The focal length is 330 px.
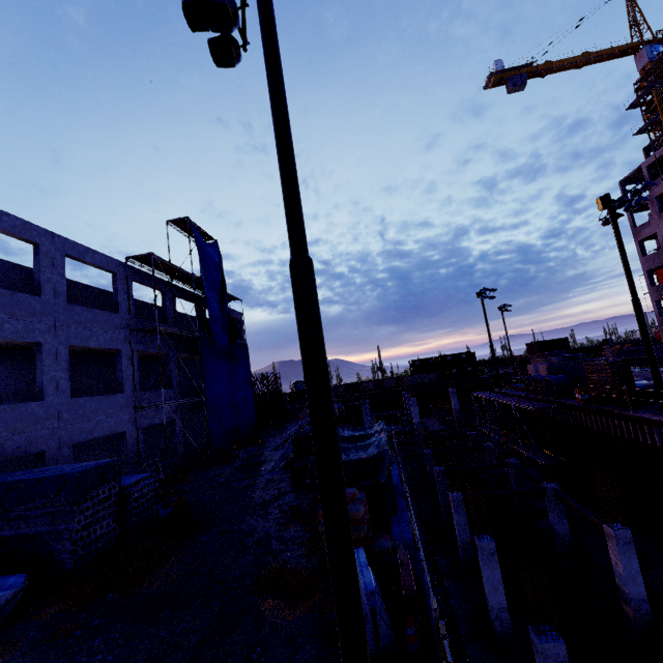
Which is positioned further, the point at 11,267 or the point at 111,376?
the point at 111,376

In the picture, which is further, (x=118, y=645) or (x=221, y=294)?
(x=221, y=294)

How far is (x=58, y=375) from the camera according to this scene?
13.1 meters

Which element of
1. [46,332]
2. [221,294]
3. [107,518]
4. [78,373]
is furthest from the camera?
[221,294]

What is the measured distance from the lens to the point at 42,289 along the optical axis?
13.1m

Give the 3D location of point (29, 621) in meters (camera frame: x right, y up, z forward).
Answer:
(-6.34, -6.08, 6.96)

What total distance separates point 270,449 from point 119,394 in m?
10.1

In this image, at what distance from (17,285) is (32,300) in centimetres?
529

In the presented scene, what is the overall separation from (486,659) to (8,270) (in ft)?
86.2

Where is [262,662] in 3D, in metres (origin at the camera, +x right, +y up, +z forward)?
(-1.06, -5.09, 5.10)

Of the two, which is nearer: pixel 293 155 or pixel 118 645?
pixel 293 155

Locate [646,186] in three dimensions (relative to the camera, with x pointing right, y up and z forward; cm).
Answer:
(1508, 691, 1584)

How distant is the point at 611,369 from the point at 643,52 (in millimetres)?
62561

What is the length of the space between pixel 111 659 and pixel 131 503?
5.34 m

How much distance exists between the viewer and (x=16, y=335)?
38.7 ft

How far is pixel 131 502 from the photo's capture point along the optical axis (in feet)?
34.0

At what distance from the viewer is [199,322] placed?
24844mm

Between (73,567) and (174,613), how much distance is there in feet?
11.4

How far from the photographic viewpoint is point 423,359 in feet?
229

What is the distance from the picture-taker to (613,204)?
17328 mm

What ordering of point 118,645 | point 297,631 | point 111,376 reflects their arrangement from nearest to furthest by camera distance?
1. point 297,631
2. point 118,645
3. point 111,376

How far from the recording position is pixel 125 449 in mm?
15992

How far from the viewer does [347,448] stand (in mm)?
11547
